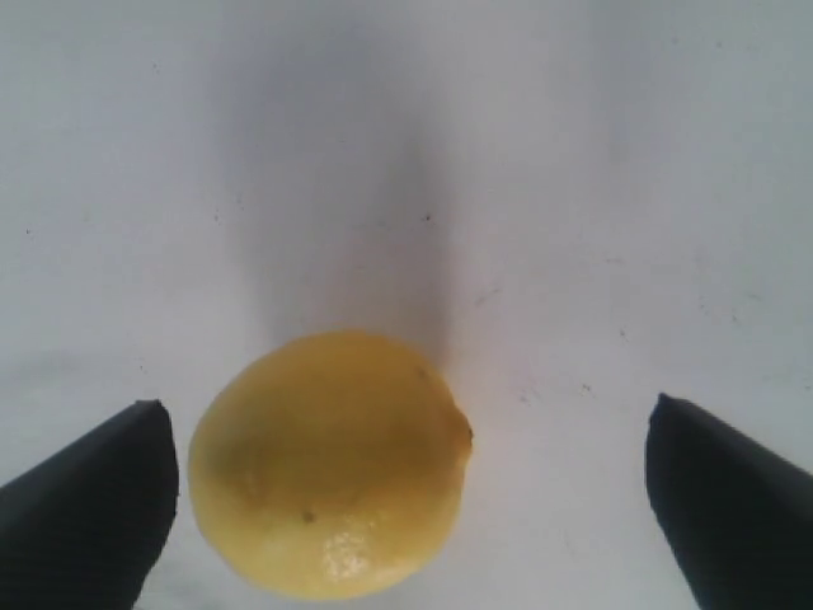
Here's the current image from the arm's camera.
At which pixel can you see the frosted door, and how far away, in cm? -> Can't see any frosted door
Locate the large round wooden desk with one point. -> Large round wooden desk not found
